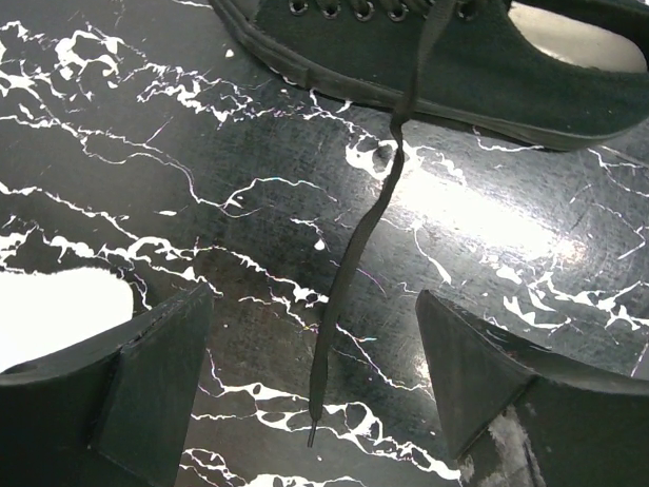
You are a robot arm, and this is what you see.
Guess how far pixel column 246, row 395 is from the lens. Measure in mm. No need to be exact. 253 mm
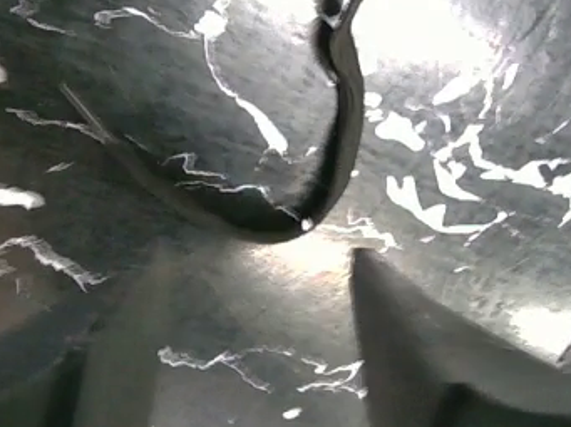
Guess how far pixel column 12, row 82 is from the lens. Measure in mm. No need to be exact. 159 mm
